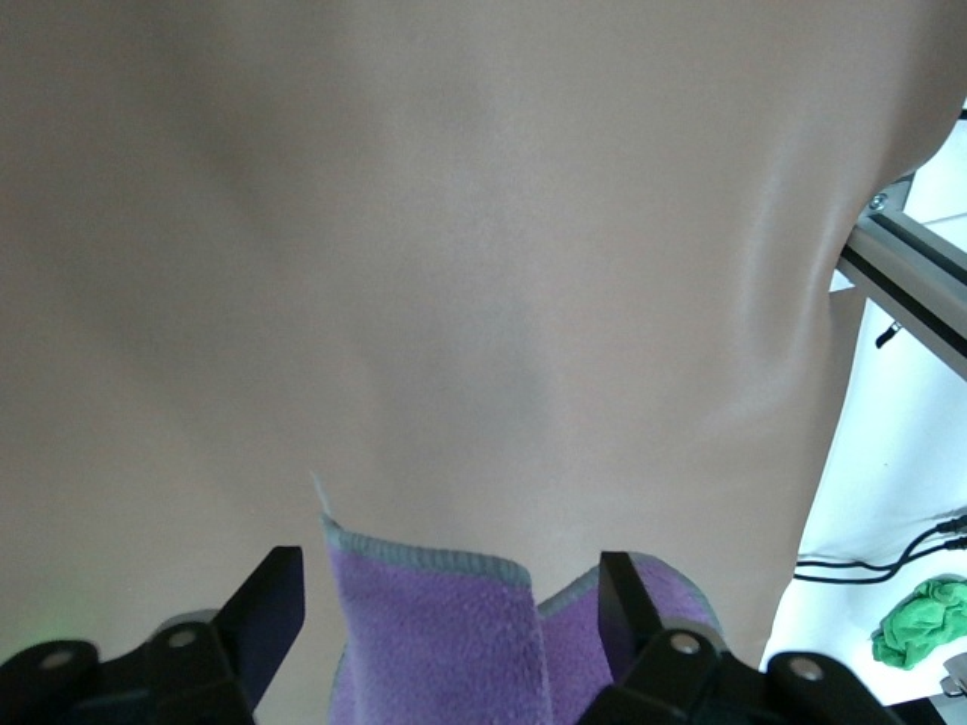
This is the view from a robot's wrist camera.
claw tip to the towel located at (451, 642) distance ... 0.6in
